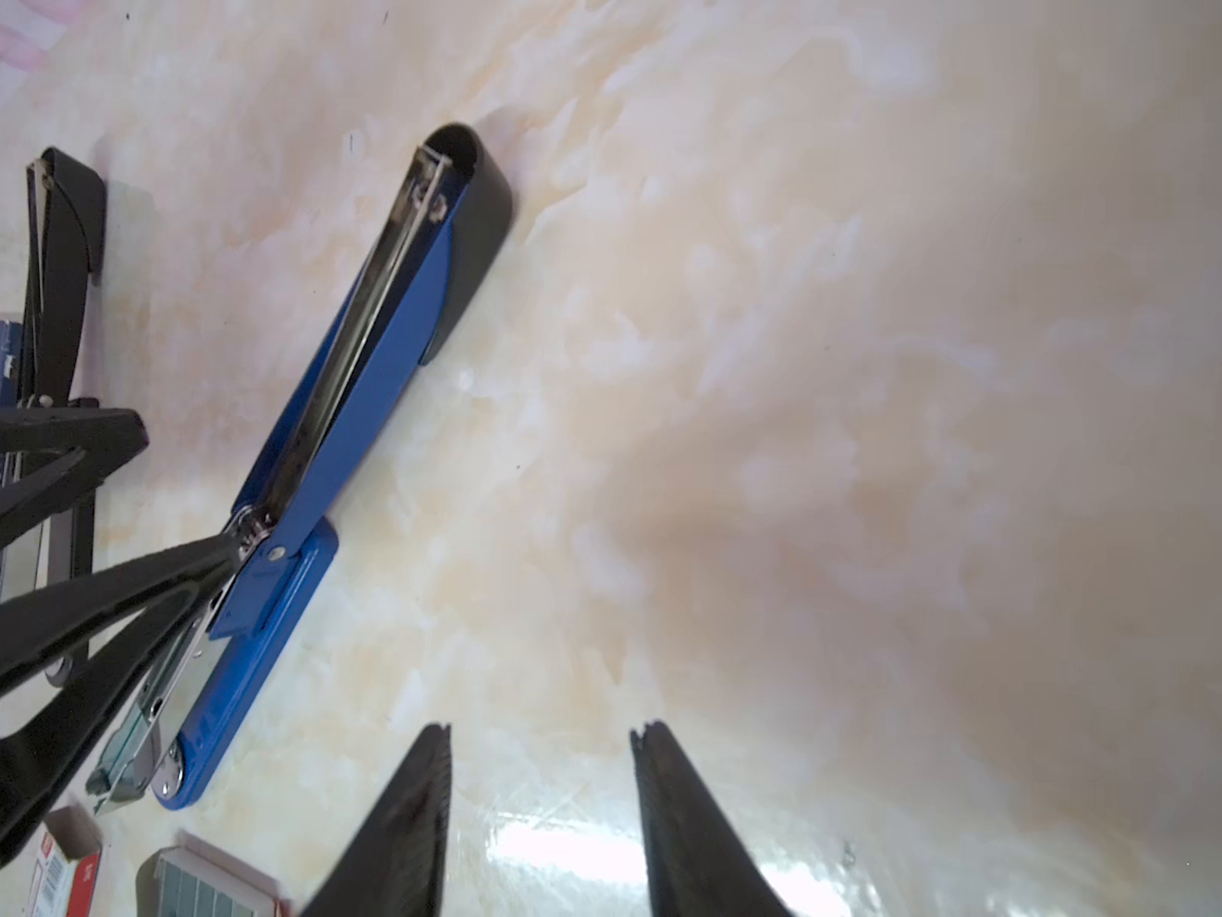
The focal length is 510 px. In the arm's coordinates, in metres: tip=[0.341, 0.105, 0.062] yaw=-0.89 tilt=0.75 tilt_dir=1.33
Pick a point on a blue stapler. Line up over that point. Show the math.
Blue stapler: pixel (450, 215)
Spot straight below the gripper: (631, 676)
Offset right in the picture ≈ -0.042 m
Offset up in the picture ≈ 0.123 m
Picture right, in the arm's axes = (cos(yaw), sin(yaw)) = (cos(-0.89), sin(-0.89)) = (0.629, -0.777)
Picture up, in the arm's axes = (-sin(yaw), cos(yaw)) = (0.777, 0.629)
Move = offset right × picture right + offset up × picture up = -0.042 × (0.629, -0.777) + 0.123 × (0.777, 0.629) = (0.069, 0.110) m
New position = tip + move = (0.341, 0.105) + (0.069, 0.110) = (0.410, 0.215) m
Length of the move = √(0.069² + 0.110²) = 0.130 m
Lined up before the move (within 0.02 m)? 0.130 ≥ 0.02, so no
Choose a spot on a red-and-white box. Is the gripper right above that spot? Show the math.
Red-and-white box: pixel (68, 854)
Spot straight below the gripper: (631, 676)
Offset right in the picture ≈ -0.293 m
Offset up in the picture ≈ -0.115 m
Picture right, in the arm's axes = (cos(yaw), sin(yaw)) = (cos(-0.89), sin(-0.89)) = (0.629, -0.777)
Picture up, in the arm's axes = (-sin(yaw), cos(yaw)) = (0.777, 0.629)
Move = offset right × picture right + offset up × picture up = -0.293 × (0.629, -0.777) + (-0.115) × (0.777, 0.629) = (-0.274, 0.155) m
New position = tip + move = (0.341, 0.105) + (-0.274, 0.155) = (0.067, 0.260) m
Length of the move = √((-0.274)² + 0.155²) = 0.315 m
Lined up (within 0.02 m)? 0.315 ≥ 0.02, so no
